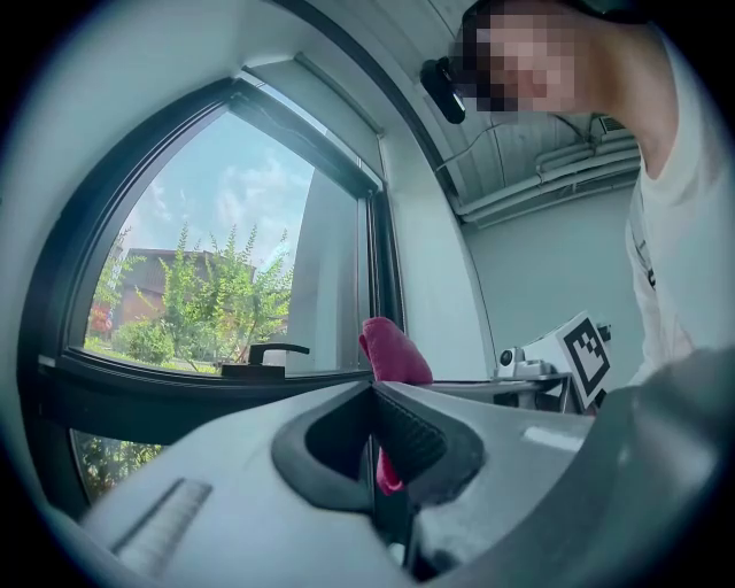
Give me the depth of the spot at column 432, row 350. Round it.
18 in.
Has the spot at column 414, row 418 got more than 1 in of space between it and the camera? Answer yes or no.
Yes.
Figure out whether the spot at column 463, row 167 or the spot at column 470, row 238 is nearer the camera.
The spot at column 463, row 167.
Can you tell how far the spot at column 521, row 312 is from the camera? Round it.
55 in.
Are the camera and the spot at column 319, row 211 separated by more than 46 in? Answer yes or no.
No.
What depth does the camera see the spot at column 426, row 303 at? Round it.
20 in.
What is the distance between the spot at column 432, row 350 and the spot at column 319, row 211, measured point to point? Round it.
24 in.
